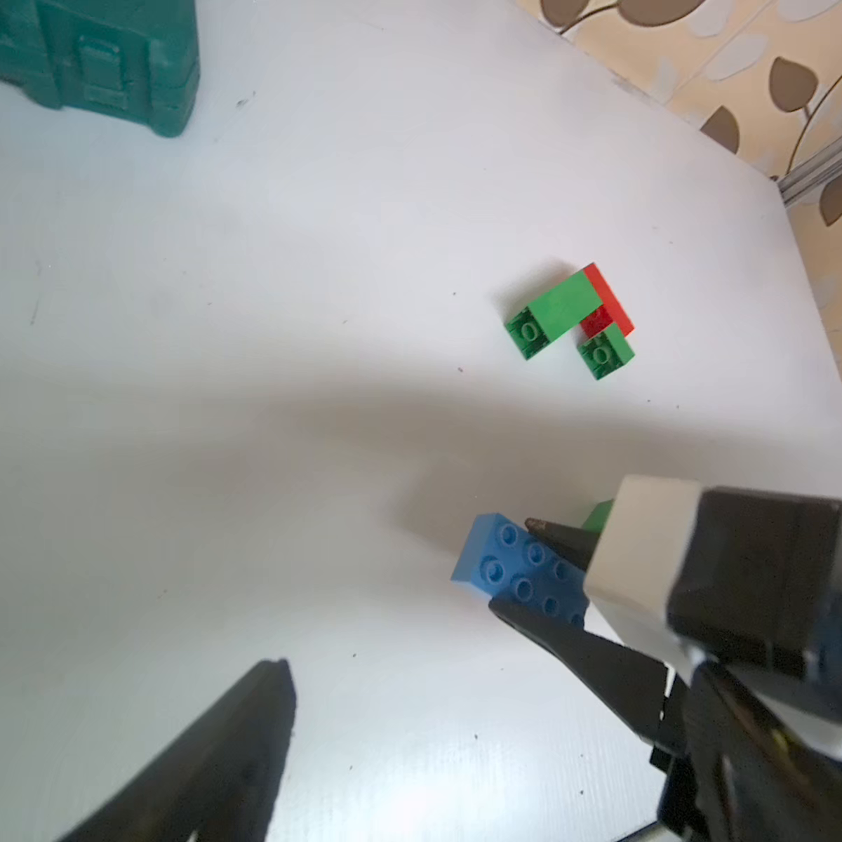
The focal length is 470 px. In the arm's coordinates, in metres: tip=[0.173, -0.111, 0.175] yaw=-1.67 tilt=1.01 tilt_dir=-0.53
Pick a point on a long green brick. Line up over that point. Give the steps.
Long green brick: at (564, 302)
Where the gripper would land: (301, 658)
Error right in the picture ~ 0.146 m
Error up in the picture ~ 0.224 m
Picture right, in the arm's axes = (cos(yaw), sin(yaw)) = (cos(-1.67), sin(-1.67)) = (-0.099, -0.995)
Picture up, in the arm's axes = (-sin(yaw), cos(yaw)) = (0.995, -0.099)
Move = error right * picture right + error up * picture up = 0.146 * (-0.099, -0.995) + 0.224 * (0.995, -0.099) = (0.208, -0.167) m
New position = tip + move = (0.173, -0.111) + (0.208, -0.167) = (0.381, -0.278) m
Length of the move = sqrt(0.208**2 + (-0.167)**2) = 0.267 m
Lined up before the move (within 0.02 m)? 0.267 >= 0.02, so no
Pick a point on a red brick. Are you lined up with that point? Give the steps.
Red brick: at (610, 299)
Where the gripper would land: (301, 658)
Error right in the picture ~ 0.196 m
Error up in the picture ~ 0.246 m
Picture right, in the arm's axes = (cos(yaw), sin(yaw)) = (cos(-1.67), sin(-1.67)) = (-0.099, -0.995)
Picture up, in the arm's axes = (-sin(yaw), cos(yaw)) = (0.995, -0.099)
Move = error right * picture right + error up * picture up = 0.196 * (-0.099, -0.995) + 0.246 * (0.995, -0.099) = (0.225, -0.219) m
New position = tip + move = (0.173, -0.111) + (0.225, -0.219) = (0.398, -0.330) m
Length of the move = sqrt(0.225**2 + (-0.219)**2) = 0.314 m
Lined up (within 0.02 m)? 0.314 >= 0.02, so no
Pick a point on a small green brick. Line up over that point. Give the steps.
Small green brick: at (606, 353)
Where the gripper would land: (301, 658)
Error right in the picture ~ 0.196 m
Error up in the picture ~ 0.203 m
Picture right, in the arm's axes = (cos(yaw), sin(yaw)) = (cos(-1.67), sin(-1.67)) = (-0.099, -0.995)
Picture up, in the arm's axes = (-sin(yaw), cos(yaw)) = (0.995, -0.099)
Move = error right * picture right + error up * picture up = 0.196 * (-0.099, -0.995) + 0.203 * (0.995, -0.099) = (0.183, -0.215) m
New position = tip + move = (0.173, -0.111) + (0.183, -0.215) = (0.356, -0.326) m
Length of the move = sqrt(0.183**2 + (-0.215)**2) = 0.282 m
Lined up before the move (within 0.02 m)? 0.282 >= 0.02, so no
